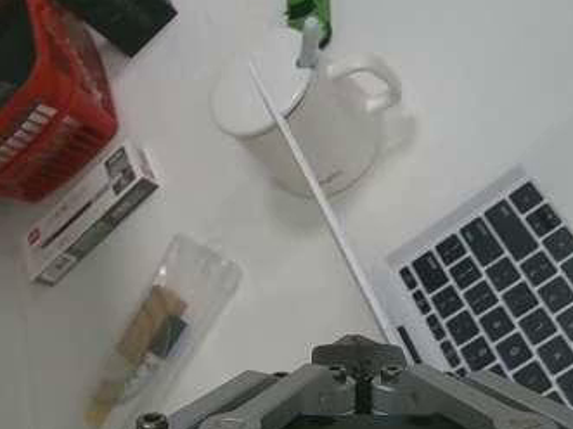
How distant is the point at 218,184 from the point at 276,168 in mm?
116

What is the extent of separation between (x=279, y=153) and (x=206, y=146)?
0.552 feet

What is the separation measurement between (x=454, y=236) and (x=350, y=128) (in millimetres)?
103

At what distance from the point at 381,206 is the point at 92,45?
439mm

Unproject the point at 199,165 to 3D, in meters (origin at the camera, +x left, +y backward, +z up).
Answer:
(0.075, -0.603, 0.044)

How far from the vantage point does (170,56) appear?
0.696 meters

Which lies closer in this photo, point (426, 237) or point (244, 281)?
point (426, 237)

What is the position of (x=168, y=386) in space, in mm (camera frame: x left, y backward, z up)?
(87, -515, -128)

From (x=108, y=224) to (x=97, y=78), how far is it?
0.180m

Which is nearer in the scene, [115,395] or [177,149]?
[115,395]

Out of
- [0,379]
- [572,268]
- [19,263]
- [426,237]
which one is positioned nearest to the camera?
[572,268]

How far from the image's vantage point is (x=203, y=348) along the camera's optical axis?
517 mm

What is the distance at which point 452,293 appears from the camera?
0.408 m

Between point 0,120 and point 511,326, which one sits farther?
point 0,120

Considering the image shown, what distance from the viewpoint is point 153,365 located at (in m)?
0.518

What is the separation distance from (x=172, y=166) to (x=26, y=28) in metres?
0.242

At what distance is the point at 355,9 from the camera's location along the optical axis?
0.569 m

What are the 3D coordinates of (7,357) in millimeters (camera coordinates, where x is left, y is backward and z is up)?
(242, -608, -124)

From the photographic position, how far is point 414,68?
508 mm

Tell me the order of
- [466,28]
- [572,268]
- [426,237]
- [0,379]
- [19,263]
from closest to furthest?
[572,268], [426,237], [466,28], [0,379], [19,263]

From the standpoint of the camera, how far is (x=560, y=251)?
1.250 ft

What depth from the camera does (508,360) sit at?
373mm

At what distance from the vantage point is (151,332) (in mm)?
533
